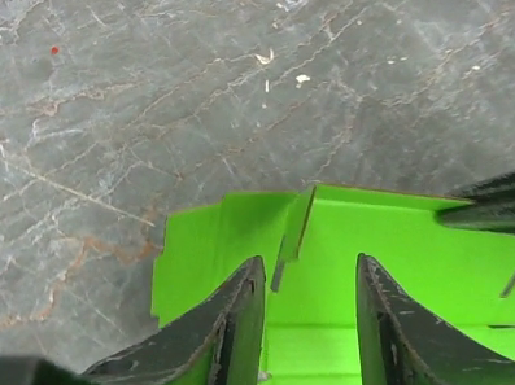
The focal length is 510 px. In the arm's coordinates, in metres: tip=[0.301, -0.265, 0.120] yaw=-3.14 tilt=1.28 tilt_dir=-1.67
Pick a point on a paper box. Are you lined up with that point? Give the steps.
Paper box: at (439, 263)
Where the gripper would land if lowered straight down: (241, 328)
Gap right in the image ≈ 0.082 m
Gap up in the image ≈ 0.026 m
Image right, in the arm's axes = (cos(yaw), sin(yaw)) = (cos(-3.14), sin(-3.14)) = (-1.000, -0.002)
Image up, in the arm's axes = (-sin(yaw), cos(yaw)) = (0.002, -1.000)
Move = gap right · image right + gap up · image up = 0.082 · (-1.000, -0.002) + 0.026 · (0.002, -1.000) = (-0.082, -0.026) m
Goal = tip + move = (0.301, -0.265) + (-0.082, -0.026) = (0.219, -0.291) m
Length of the move = √((-0.082)² + (-0.026)²) = 0.086 m
Lined up (within 0.02 m)? 0.086 ≥ 0.02, so no
